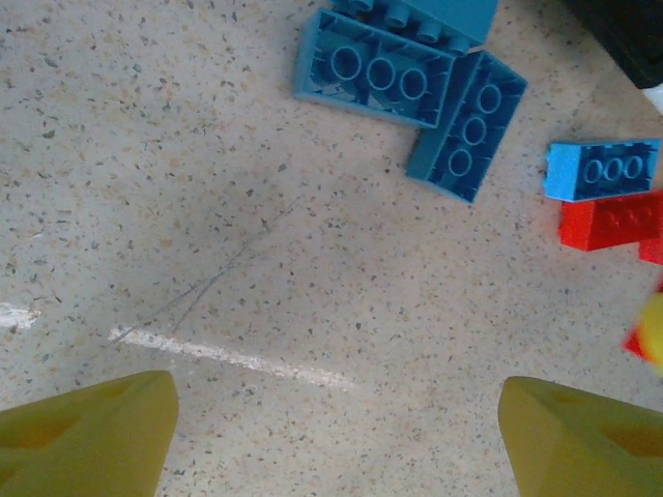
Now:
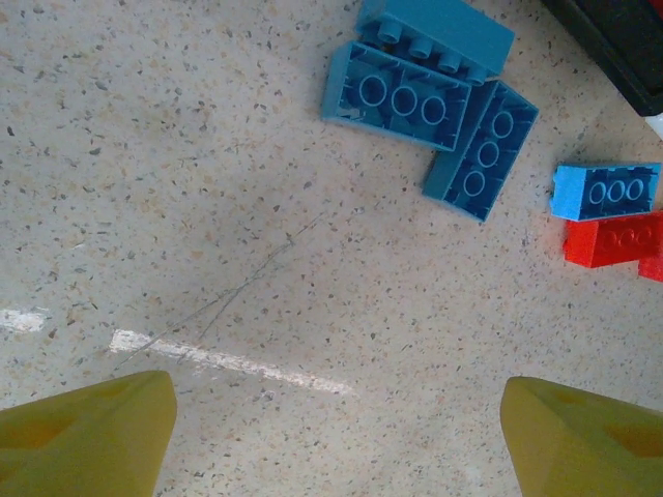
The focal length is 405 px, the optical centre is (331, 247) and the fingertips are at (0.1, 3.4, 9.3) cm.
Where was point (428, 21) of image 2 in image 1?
out of view
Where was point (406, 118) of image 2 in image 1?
[384, 93]
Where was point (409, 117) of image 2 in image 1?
[388, 91]
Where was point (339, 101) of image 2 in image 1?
[309, 75]
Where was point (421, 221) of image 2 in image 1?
[406, 204]
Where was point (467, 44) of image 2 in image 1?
[448, 11]
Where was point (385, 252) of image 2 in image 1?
[369, 237]
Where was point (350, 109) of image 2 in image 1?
[324, 84]
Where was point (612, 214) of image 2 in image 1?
[610, 194]
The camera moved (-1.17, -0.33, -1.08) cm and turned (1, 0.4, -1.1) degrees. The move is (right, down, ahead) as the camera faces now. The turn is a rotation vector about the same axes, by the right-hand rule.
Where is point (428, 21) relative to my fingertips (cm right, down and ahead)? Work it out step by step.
Match in image 1: out of view, so can't triangulate
Estimated depth: about 16.4 cm
Right of the camera: about 4.0 cm
Down from the camera: about -9.3 cm
From the fingertips = (right, down, depth) - fingertips = (4.0, -9.3, 16.4) - (0.1, 3.4, 9.3) = (3.9, -12.7, 7.1) cm
Would closing now pinch that exact spot? no
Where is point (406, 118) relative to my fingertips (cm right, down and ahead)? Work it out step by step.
Match in image 1: (384, 93)
Lens distortion: small
Corrected for the turn = (384, 93) rotated by (-1, -0.4, 1.1) degrees = (384, 102)
Shift in x = 384 - 406 = -22 px
Pixels from centre = 384 - 331 = 53 px
Depth = (focal length * move right - pixels from centre * move ahead) / shift = (405 * (-1.17) - 53 * (-1.08)) / (-22) = (-473.85 - (-57.24)) / (-22) = -416.61 / (-22) = 18.9 cm
Right of the camera = (x - centre x) * depth / focal length = (406 - 331) * 18.9 / 405 = 3.5 cm
Down from the camera = (y - centre y) * depth / focal length = (118 - 247) * 18.9 / 405 = -6.0 cm
From the fingertips = (right, down, depth) - fingertips = (3.5, -6.0, 18.9) - (0.1, 3.4, 9.3) = (3.4, -9.4, 9.6) cm
Would closing now pinch that exact spot? no
